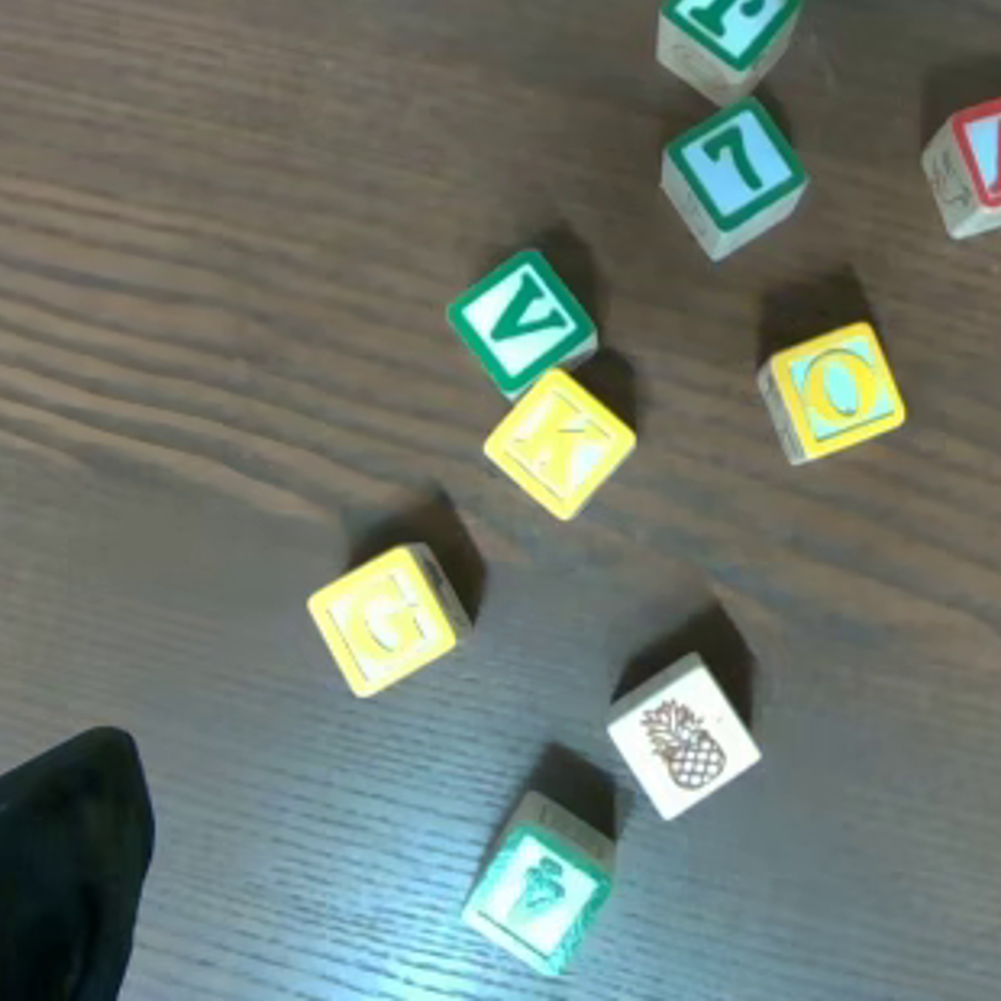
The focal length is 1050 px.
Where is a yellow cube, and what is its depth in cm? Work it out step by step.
Location: (560, 440)
Opposite edges: (518, 407), (603, 482)
Size in pixels = √((603 − 518)² + (482 − 407)²) = 113 px
True size ≈ 3.0 cm
Distance = focal length × true size / size in pixels = 1050 × 3.0 / 113 = 27.9 cm
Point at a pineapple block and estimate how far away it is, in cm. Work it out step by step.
Location: (676, 728)
Opposite edges: (647, 685), (717, 790)
Size in pixels = √((717 − 647)² + (790 − 685)²) = 126 px
True size ≈ 3.2 cm
Distance = focal length × true size / size in pixels = 1050 × 3.2 / 126 = 26.7 cm
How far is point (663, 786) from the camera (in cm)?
27.1
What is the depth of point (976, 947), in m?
0.30
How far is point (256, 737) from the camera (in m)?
0.30
